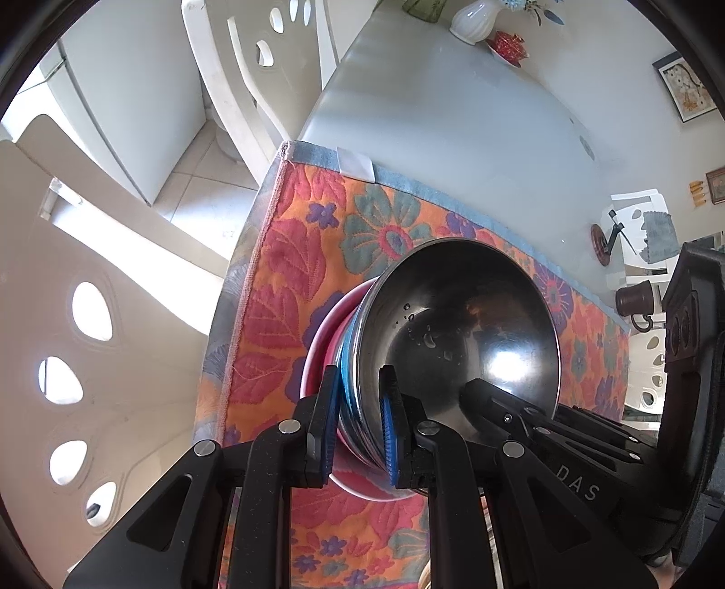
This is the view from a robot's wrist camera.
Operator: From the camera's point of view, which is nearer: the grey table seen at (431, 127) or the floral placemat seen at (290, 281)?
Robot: the floral placemat
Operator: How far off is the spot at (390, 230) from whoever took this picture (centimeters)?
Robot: around 24.3 cm
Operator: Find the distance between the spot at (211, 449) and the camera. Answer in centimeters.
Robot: around 6.3 cm
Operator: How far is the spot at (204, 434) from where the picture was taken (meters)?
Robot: around 0.177 m
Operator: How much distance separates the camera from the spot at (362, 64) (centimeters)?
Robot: around 28.6 cm
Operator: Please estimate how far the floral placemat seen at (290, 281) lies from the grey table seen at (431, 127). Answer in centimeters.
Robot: around 27.1 cm
